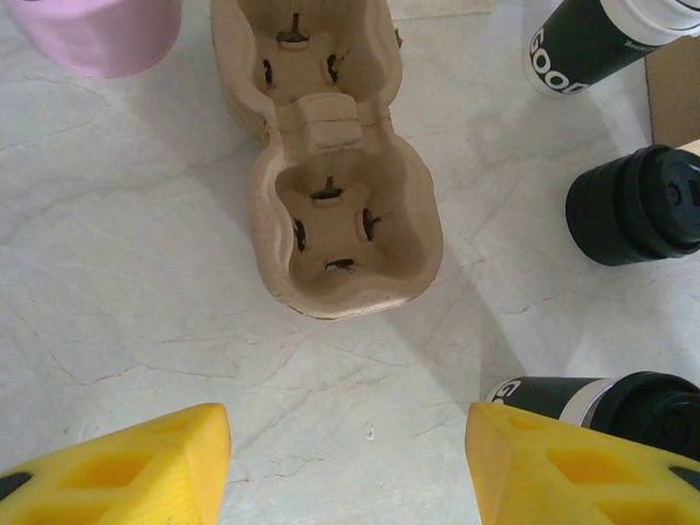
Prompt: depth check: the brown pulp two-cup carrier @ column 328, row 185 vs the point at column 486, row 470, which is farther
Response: the brown pulp two-cup carrier @ column 328, row 185

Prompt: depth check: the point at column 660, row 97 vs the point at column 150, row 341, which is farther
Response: the point at column 660, row 97

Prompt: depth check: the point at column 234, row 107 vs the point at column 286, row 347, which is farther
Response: the point at column 286, row 347

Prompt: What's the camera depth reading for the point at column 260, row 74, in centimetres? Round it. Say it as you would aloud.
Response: twenty-six centimetres

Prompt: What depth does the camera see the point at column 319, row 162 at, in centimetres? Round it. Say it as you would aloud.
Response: twenty-five centimetres

